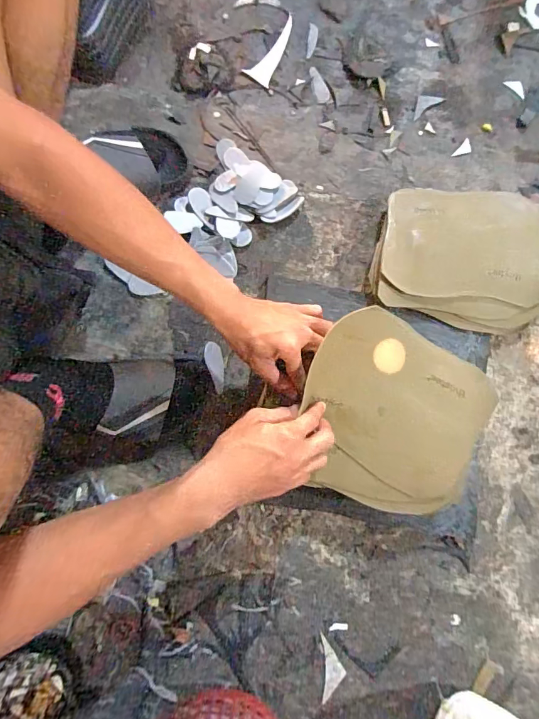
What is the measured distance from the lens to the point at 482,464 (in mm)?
576

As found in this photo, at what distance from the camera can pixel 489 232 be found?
0.529 meters

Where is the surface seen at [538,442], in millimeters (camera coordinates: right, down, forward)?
(400, 118, 570)

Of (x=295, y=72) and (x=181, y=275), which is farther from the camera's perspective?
(x=295, y=72)

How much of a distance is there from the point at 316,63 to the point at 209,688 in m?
0.943

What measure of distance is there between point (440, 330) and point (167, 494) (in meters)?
0.409

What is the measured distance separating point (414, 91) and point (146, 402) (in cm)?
68.8

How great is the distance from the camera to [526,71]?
605 mm

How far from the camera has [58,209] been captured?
342mm

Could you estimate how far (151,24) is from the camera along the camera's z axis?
63.7 cm

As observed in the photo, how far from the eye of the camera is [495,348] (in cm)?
58.6

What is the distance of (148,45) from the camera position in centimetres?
64.2

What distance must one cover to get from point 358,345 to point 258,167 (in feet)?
1.027

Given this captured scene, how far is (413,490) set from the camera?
1.655ft

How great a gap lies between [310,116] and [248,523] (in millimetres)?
658

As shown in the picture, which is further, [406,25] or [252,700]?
[406,25]

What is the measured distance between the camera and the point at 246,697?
566 mm

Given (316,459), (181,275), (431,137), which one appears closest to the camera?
(181,275)

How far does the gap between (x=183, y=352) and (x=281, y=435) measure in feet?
0.785

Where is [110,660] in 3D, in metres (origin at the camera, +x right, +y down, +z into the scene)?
(-0.181, 0.346, 0.589)

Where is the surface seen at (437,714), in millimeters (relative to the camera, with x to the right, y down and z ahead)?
(213, 421, 553)

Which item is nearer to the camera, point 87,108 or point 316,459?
point 316,459

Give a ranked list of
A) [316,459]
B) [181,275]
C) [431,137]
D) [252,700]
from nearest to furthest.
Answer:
[181,275], [316,459], [252,700], [431,137]
